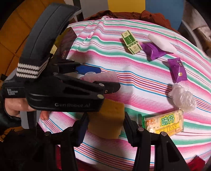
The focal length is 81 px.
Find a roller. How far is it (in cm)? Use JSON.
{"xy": [105, 77], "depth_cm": 13.5}
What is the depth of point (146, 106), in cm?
14.4
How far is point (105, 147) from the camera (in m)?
0.134
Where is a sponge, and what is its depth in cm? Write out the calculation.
Location: (109, 118)
Edge pixels: (88, 114), (123, 122)
Span in pixels = √((123 - 88)² + (122 - 114)²) = 36 px
Physical span ≈ 4.7 cm
Distance from the camera = focal length · physical span / span in pixels = 81 · 4.7 / 36 = 10.6 cm
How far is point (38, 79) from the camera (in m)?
0.060
